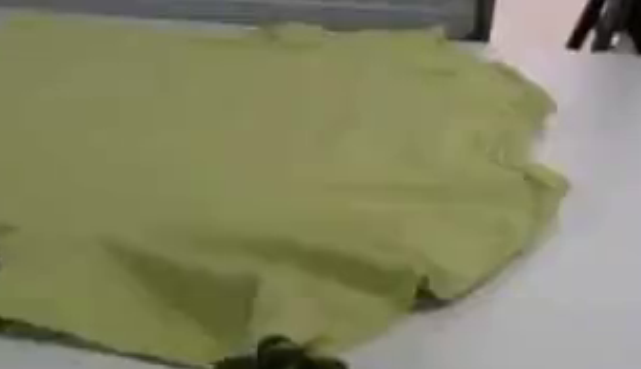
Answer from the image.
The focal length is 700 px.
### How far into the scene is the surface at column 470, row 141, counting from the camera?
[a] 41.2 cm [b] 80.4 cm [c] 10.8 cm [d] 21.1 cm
[a]

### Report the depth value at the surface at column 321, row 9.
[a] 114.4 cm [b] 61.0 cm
[a]

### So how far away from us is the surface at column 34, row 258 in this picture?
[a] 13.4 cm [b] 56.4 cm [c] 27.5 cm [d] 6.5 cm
[c]

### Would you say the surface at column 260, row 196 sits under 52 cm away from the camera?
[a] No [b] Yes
[b]

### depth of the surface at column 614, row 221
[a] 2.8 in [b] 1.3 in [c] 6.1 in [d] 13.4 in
[d]

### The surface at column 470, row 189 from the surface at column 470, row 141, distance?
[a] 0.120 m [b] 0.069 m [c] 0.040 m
[b]

